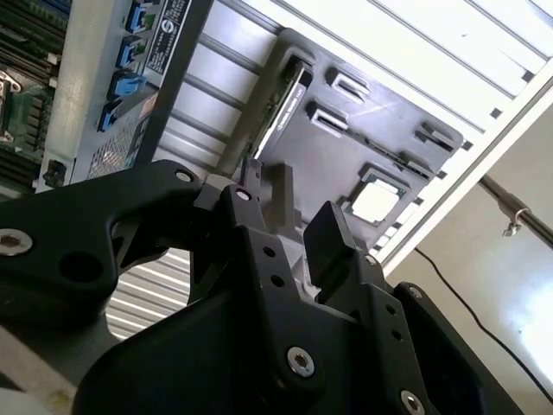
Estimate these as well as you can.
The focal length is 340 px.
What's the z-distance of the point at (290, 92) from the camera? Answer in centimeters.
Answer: 26.2 cm
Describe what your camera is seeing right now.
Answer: My black gripper is reaching over a grey tray holding computer parts, including a square metallic chip, with part of an open computer chassis at the upper left.
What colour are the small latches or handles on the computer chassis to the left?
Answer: They are blue.
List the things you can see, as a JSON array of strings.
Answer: ["black gripper", "grey tray", "square metallic chip", "computer chassis", "blue latches", "green circuit board", "white ribbed surface", "black cable"]
